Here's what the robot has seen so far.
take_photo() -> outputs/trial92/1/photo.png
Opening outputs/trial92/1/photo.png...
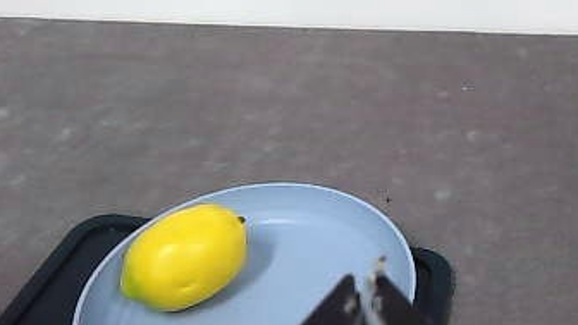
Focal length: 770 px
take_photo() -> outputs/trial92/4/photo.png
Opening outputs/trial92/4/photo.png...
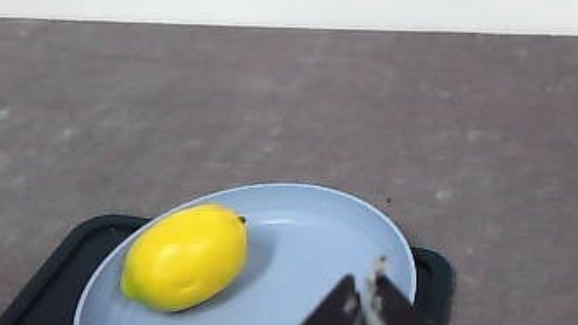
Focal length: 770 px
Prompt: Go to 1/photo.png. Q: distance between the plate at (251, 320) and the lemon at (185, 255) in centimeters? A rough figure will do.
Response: ~6 cm

